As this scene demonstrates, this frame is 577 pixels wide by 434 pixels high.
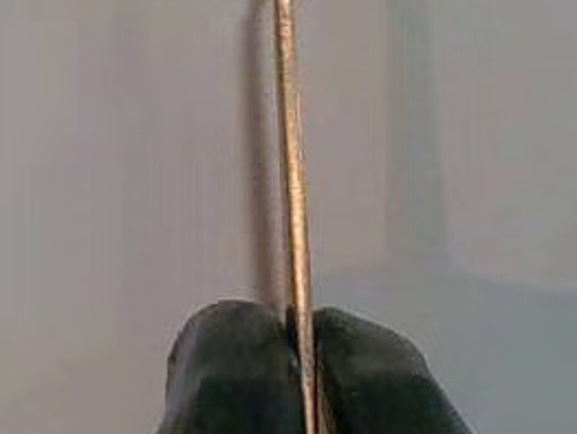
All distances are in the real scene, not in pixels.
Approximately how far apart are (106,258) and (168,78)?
28 millimetres

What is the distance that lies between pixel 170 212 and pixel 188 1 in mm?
34

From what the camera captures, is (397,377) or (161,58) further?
(161,58)

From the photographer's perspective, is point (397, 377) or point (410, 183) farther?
point (410, 183)

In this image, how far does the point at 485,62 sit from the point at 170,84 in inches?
1.73

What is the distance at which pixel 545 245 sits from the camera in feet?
0.35

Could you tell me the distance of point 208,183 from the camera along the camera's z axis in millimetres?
120

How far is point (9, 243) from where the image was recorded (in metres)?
0.13

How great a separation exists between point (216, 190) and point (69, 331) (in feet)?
0.09

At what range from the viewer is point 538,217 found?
10.7 cm

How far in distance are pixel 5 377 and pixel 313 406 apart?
58mm

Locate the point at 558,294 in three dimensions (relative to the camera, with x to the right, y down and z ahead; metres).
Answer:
(0.030, 0.009, 0.103)

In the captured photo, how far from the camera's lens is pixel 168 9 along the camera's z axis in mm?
135

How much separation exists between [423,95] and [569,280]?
0.100ft

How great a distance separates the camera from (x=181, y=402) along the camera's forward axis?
77mm

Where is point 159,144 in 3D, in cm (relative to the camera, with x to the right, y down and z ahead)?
(-1.8, -1.0, 12.7)

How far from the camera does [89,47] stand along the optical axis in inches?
5.51

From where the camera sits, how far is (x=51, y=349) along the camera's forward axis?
121mm

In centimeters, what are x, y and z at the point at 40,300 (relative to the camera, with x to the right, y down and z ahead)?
(-3.5, 1.2, 12.6)

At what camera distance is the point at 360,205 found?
115 mm

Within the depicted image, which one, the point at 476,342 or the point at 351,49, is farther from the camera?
the point at 351,49
